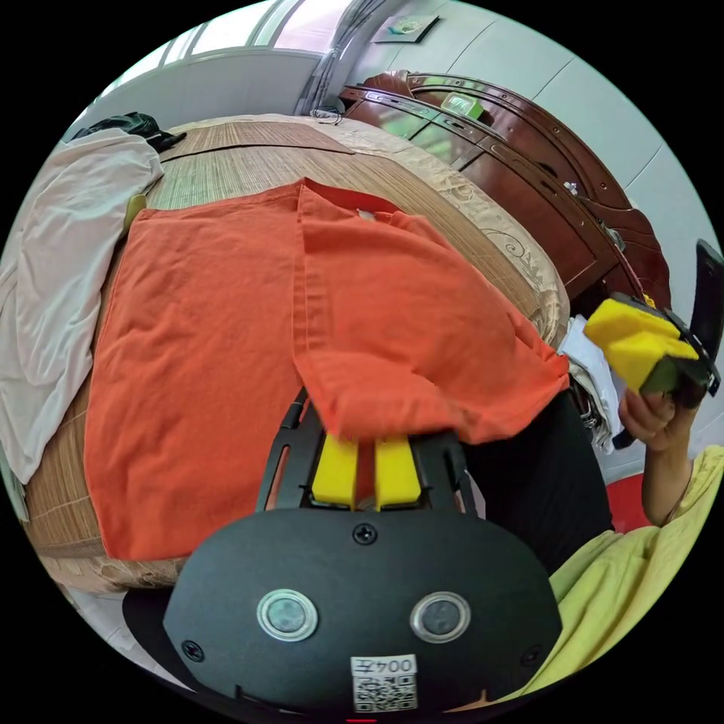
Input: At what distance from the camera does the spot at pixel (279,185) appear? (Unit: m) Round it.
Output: ~0.29 meters
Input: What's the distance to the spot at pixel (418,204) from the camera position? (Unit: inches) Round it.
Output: ~17 inches
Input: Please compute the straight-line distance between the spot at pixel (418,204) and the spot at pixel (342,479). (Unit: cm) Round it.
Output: ~60 centimeters
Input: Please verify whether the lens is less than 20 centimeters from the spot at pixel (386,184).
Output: no
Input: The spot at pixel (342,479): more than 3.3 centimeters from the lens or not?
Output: yes
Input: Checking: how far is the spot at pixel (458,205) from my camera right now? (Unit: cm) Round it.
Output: ~53 centimeters
